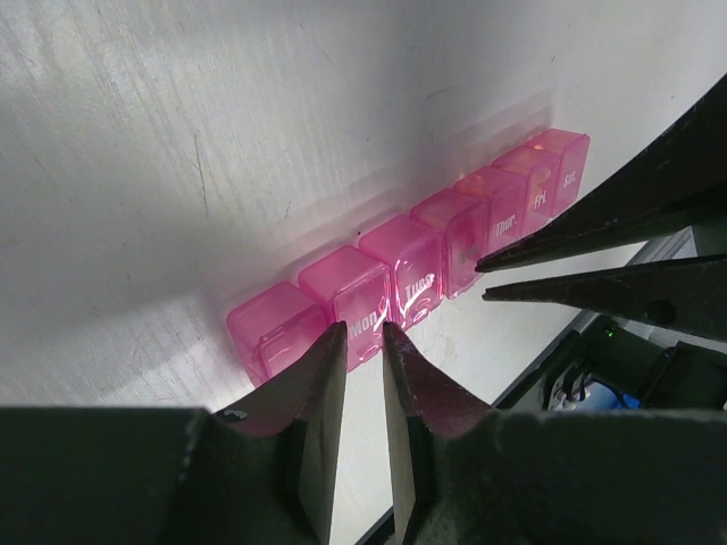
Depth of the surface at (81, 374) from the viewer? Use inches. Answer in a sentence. From where the picture was taken, the surface at (81, 374) is about 4.8 inches away.
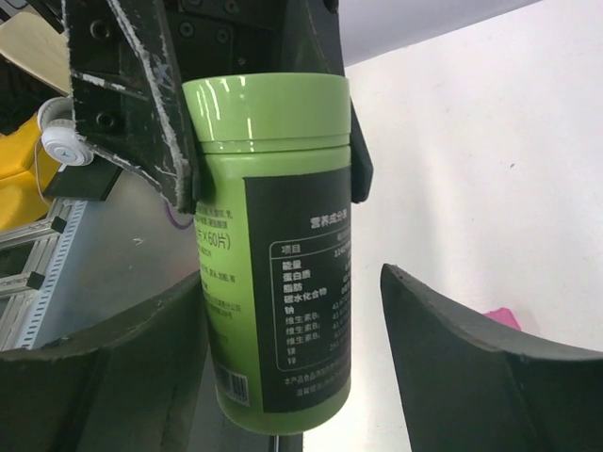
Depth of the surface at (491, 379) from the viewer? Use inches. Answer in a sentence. From where the picture was taken, the surface at (491, 379) is about 2.5 inches away.
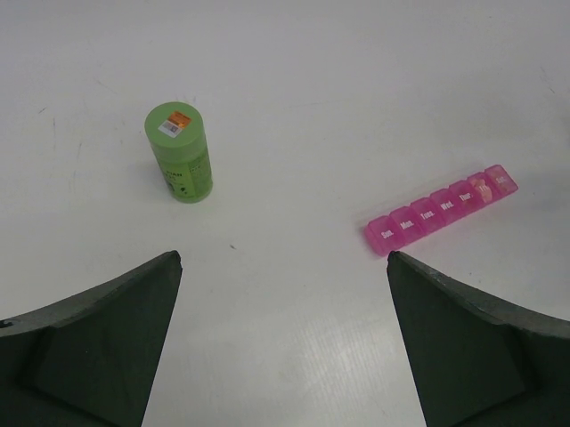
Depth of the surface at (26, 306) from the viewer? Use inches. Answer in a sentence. From where the picture was taken, the surface at (26, 306) is about 12.8 inches away.
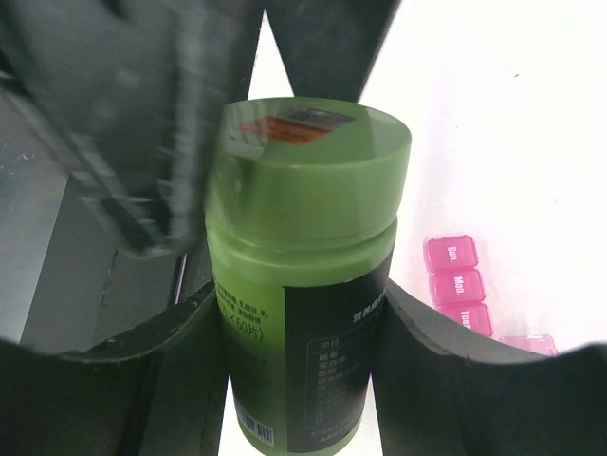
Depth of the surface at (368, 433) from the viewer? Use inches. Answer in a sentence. From where the picture was taken, the surface at (368, 433) is about 11.8 inches away.
